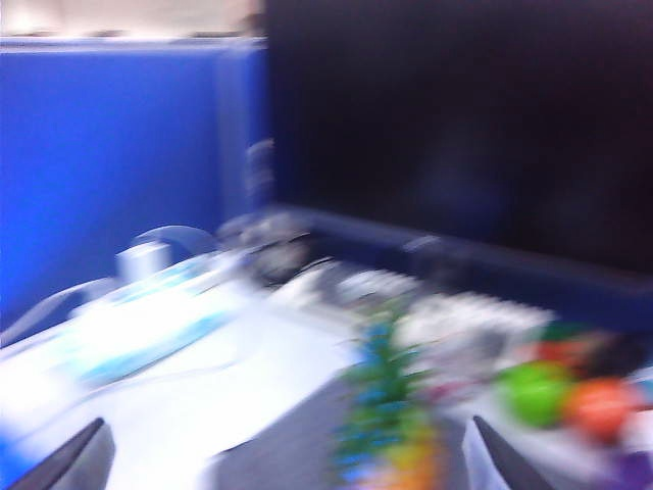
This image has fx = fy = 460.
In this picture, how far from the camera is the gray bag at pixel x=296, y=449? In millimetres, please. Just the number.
534
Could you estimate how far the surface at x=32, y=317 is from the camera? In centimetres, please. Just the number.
77.4
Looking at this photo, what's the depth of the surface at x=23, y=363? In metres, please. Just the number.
0.715
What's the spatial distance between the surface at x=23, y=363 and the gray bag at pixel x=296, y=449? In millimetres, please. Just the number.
471
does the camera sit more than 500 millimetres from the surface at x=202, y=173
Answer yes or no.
Yes.
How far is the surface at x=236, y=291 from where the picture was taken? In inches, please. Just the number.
37.2
